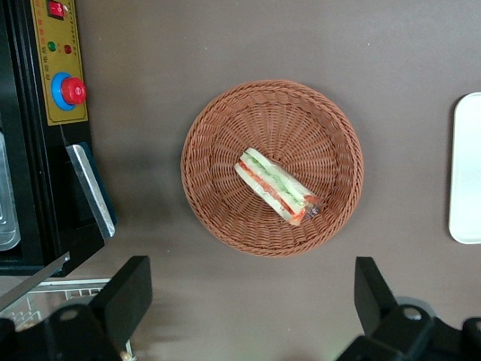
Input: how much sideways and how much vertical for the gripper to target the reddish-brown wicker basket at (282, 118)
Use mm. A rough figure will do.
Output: right 16, then up 34
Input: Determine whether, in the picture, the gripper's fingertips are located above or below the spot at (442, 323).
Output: above
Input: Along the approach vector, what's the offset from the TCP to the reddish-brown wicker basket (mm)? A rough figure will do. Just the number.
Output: 429
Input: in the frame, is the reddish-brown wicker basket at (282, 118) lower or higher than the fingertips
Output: higher
